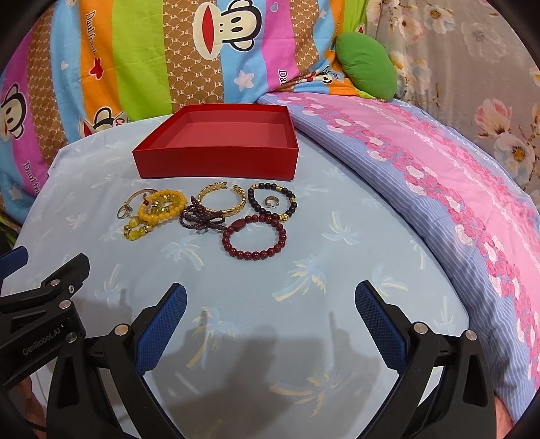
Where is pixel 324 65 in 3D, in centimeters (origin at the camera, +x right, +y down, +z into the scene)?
(20.5, -61.7, 60.1)

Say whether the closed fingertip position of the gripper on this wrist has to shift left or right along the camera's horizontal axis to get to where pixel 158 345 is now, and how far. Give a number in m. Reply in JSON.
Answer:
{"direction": "left", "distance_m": 0.051}

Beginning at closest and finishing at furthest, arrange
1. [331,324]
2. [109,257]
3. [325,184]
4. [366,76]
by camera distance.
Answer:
[331,324], [109,257], [325,184], [366,76]

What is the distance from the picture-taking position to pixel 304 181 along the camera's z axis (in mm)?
292

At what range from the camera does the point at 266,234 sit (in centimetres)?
22.1

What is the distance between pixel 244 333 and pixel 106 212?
0.246 m

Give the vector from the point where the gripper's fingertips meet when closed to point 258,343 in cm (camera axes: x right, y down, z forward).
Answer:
(-1.1, 5.4, 1.5)

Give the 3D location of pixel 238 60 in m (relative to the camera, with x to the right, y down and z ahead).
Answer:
(-0.086, -0.437, 0.415)

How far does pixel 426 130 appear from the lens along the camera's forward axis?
0.511m

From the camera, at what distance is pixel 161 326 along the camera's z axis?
0.077m

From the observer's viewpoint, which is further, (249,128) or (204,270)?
(249,128)

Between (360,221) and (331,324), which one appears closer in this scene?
(331,324)

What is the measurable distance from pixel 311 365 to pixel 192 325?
9.9cm

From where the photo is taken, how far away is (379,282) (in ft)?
0.608

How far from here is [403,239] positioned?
22.7cm

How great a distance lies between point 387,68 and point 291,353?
1.032 m

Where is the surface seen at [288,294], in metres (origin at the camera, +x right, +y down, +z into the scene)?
(0.015, 0.059, 0.175)

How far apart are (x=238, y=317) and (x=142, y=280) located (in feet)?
0.327

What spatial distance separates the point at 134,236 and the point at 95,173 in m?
0.246

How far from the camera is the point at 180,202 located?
23.9 centimetres

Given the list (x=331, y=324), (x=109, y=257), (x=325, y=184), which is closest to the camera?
(x=331, y=324)

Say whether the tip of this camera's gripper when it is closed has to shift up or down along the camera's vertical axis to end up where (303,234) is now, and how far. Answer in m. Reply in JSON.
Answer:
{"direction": "up", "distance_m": 0.029}

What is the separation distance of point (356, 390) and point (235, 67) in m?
0.647

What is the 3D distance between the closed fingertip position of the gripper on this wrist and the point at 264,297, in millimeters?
49

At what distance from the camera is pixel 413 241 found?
8.89 inches

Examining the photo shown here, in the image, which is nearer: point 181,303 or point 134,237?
point 181,303

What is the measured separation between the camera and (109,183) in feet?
0.891
